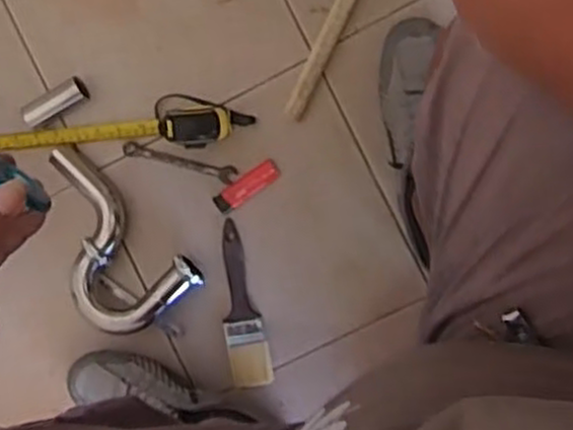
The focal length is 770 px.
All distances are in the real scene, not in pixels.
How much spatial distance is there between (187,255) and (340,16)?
0.32m

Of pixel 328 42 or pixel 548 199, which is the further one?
pixel 328 42

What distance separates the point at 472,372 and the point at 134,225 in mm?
571

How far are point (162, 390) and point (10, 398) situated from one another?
0.22 meters

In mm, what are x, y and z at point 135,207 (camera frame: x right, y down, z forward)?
(-180, -9, 924)

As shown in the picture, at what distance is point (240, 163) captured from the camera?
907 millimetres

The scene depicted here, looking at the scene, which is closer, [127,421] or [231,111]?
[127,421]

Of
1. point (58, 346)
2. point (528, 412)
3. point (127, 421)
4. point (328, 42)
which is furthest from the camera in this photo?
point (58, 346)

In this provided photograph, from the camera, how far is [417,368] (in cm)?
44.8

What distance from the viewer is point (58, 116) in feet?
3.05

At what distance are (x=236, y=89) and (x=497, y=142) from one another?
497mm

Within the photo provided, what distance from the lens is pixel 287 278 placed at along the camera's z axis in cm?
90.0

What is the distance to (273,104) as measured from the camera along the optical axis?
0.89 metres

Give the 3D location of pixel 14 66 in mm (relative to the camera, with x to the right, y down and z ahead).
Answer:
(-330, -180, 942)

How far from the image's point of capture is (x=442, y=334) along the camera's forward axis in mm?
519

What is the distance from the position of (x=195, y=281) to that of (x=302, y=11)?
333 mm

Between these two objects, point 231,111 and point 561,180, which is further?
point 231,111

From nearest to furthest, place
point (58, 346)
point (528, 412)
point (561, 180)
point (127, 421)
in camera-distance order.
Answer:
point (528, 412), point (561, 180), point (127, 421), point (58, 346)

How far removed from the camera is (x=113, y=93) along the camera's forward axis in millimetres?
916

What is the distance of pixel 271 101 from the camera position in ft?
2.92

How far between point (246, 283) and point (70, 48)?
35.0 cm

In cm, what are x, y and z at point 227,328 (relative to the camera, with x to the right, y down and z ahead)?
(-6.9, 13.2, 90.4)

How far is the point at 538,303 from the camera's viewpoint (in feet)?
1.50
